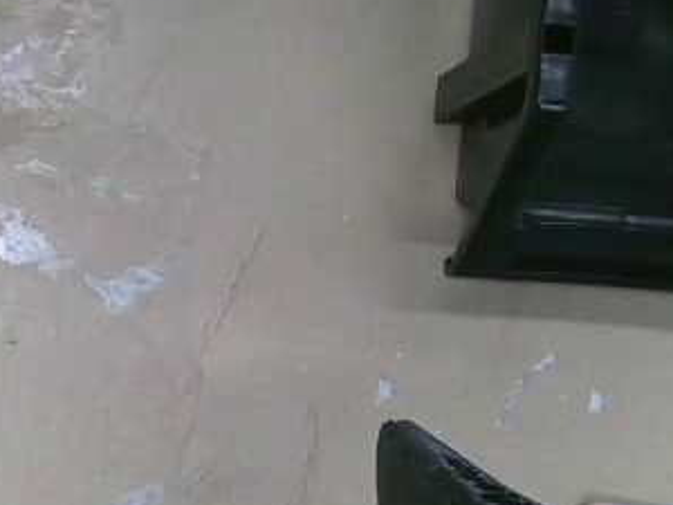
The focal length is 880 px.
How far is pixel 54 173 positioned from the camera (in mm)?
263

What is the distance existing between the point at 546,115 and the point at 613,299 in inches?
4.22

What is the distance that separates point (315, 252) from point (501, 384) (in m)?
0.075

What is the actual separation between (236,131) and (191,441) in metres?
0.099

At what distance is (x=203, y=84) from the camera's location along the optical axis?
0.899ft

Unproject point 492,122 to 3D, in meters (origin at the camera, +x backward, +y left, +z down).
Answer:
(-0.254, -0.043, -0.036)

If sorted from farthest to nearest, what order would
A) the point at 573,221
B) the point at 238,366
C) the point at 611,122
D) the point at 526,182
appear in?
1. the point at 611,122
2. the point at 238,366
3. the point at 573,221
4. the point at 526,182

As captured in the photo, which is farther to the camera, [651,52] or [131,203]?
[651,52]

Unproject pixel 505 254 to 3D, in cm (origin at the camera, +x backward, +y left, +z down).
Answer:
(-25.3, -4.6, 0.1)

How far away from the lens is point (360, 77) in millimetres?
285

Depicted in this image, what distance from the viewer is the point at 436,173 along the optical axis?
28.9 cm

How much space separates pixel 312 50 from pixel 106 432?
137mm

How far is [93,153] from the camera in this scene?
0.873 ft

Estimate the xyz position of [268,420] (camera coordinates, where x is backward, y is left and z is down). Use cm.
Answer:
(-27.6, 2.2, 5.3)

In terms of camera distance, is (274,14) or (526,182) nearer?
(526,182)

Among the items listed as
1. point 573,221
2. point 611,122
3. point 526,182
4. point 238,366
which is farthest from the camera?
point 611,122

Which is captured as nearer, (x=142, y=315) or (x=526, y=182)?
(x=526, y=182)

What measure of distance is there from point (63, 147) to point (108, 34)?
38 millimetres

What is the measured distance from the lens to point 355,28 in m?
0.285

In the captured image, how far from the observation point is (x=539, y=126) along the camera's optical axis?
0.217 meters

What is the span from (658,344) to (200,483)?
0.158m

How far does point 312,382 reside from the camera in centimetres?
27.9

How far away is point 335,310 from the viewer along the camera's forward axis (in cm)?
28.1
